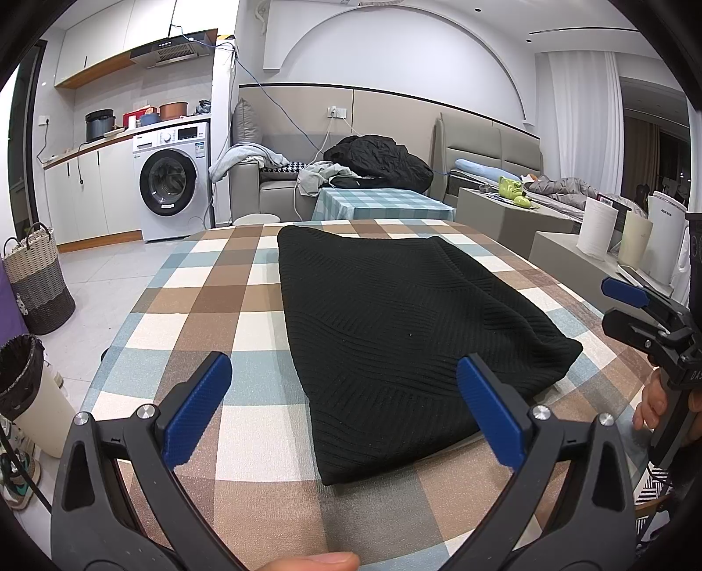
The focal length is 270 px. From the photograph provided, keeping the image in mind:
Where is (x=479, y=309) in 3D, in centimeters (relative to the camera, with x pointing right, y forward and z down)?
(17.0, 30.5, 3.9)

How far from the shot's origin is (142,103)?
1752 millimetres

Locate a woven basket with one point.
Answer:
[40,281]

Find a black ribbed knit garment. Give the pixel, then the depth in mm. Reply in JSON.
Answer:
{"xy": [395, 325], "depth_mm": 291}

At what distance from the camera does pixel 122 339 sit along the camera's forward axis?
0.247m

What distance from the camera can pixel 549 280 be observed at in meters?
0.446

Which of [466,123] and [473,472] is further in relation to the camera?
[466,123]

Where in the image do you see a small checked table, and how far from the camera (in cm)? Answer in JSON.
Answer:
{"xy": [382, 204], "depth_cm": 139.6}

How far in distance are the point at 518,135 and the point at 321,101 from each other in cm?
280.5

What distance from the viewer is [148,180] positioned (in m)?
1.697

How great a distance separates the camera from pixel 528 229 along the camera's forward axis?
87.7cm

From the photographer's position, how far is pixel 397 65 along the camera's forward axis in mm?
2299

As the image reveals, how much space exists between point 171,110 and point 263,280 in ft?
7.683

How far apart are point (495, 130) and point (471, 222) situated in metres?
2.779

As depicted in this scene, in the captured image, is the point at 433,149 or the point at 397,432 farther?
the point at 433,149

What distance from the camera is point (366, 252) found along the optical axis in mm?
453

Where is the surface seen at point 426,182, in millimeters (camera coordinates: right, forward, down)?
(655, 1958, -749)

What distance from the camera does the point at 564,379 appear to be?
21.4 cm

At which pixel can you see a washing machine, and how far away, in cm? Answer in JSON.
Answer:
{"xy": [173, 185], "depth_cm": 185.8}

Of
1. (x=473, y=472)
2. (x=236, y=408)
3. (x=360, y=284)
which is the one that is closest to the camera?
(x=473, y=472)

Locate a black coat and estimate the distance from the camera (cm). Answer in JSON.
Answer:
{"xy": [377, 160], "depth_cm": 196.0}

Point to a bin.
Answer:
[22, 387]

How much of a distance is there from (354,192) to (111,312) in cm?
168.5
